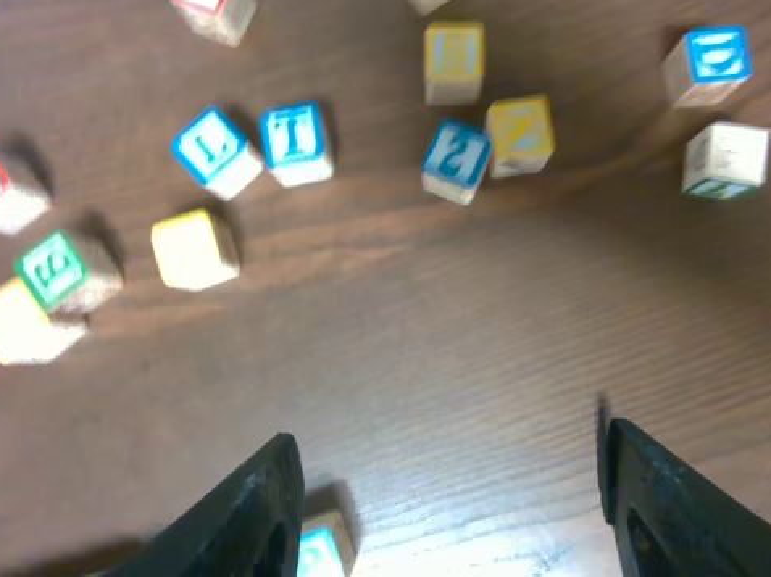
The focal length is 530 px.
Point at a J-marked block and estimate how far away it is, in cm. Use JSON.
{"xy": [728, 150], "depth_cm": 27.3}
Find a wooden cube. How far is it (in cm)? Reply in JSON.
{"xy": [455, 39], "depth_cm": 28.0}
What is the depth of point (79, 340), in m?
0.29
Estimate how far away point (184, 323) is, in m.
0.29
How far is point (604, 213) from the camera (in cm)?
30.0
